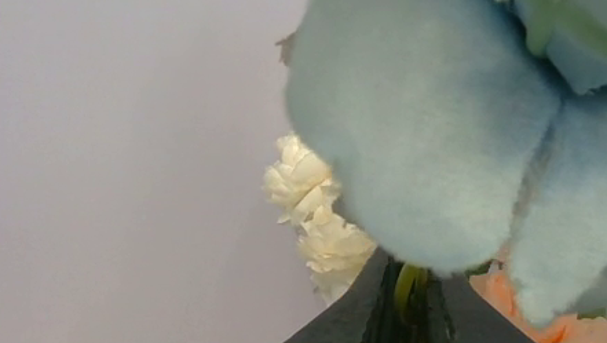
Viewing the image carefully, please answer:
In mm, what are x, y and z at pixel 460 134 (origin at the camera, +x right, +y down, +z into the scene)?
(19, -5, 72)

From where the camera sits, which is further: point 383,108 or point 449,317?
point 449,317

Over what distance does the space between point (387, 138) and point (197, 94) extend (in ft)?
1.29

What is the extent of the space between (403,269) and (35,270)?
422 millimetres

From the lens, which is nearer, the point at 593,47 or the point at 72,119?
the point at 593,47

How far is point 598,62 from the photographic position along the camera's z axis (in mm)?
70

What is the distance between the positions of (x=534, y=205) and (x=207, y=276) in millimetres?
440

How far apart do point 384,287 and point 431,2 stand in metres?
0.06

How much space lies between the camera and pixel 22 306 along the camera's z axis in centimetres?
49.0

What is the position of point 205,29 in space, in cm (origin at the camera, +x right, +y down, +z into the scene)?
(-6.7, -10.0, 44.3)

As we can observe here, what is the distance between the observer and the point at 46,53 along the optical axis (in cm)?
44.0

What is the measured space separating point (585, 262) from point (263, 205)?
41.7cm

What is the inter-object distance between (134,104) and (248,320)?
19.5 centimetres

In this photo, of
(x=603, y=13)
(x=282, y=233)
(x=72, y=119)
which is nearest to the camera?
(x=603, y=13)

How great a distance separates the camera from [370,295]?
0.11 m

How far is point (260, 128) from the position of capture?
1.522ft

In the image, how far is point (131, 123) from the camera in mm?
456

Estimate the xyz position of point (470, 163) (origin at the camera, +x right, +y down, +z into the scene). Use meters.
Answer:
(0.021, -0.001, 0.071)

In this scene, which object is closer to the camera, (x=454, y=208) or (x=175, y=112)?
(x=454, y=208)

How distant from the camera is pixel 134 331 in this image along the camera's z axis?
506mm

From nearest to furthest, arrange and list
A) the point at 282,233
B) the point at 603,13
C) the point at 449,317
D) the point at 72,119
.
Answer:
1. the point at 603,13
2. the point at 449,317
3. the point at 72,119
4. the point at 282,233

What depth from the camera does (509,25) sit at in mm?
73

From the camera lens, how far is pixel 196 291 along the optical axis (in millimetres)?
496
